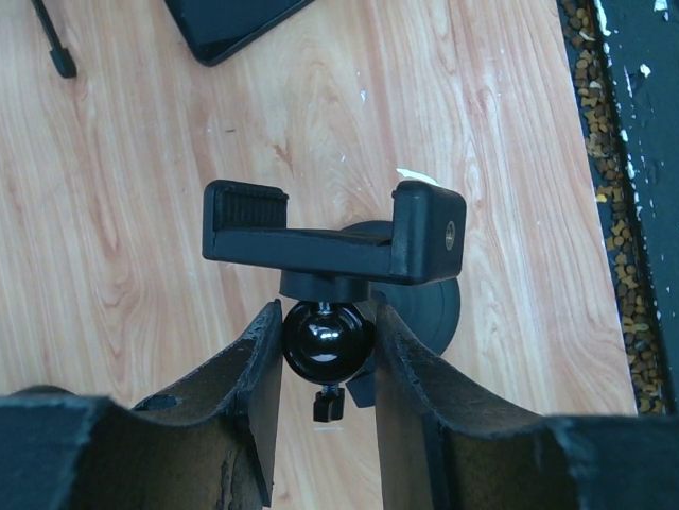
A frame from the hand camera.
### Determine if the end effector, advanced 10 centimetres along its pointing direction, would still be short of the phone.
yep

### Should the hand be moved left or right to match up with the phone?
left

